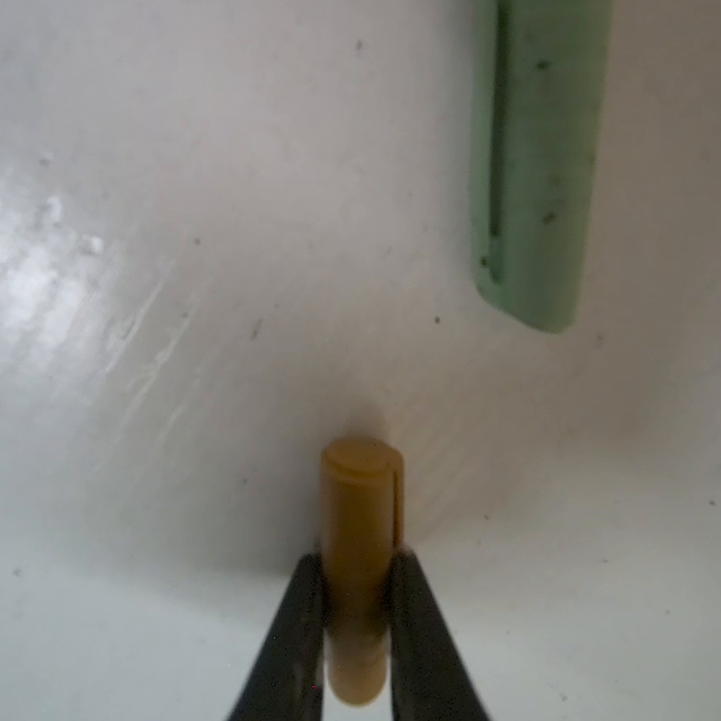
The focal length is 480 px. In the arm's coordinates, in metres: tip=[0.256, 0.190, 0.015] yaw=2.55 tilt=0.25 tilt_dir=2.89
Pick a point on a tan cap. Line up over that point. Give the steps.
Tan cap: at (358, 506)
Going straight down, the gripper lands at: (345, 557)
Gap right in the picture ~ 0.000 m
Gap up in the picture ~ 0.024 m
Picture right, in the arm's axes = (cos(yaw), sin(yaw)) = (cos(2.55), sin(2.55)) = (-0.830, 0.558)
Picture up, in the arm's axes = (-sin(yaw), cos(yaw)) = (-0.558, -0.830)
Move = gap right * picture right + gap up * picture up = 0.000 * (-0.830, 0.558) + 0.024 * (-0.558, -0.830) = (-0.013, -0.020) m
Target = tip + move = (0.256, 0.190) + (-0.013, -0.020) = (0.243, 0.170) m
Length of the move = sqrt((-0.013)**2 + (-0.020)**2) = 0.024 m
Lined up before moving (within 0.02 m)? 0.024 >= 0.02, so no
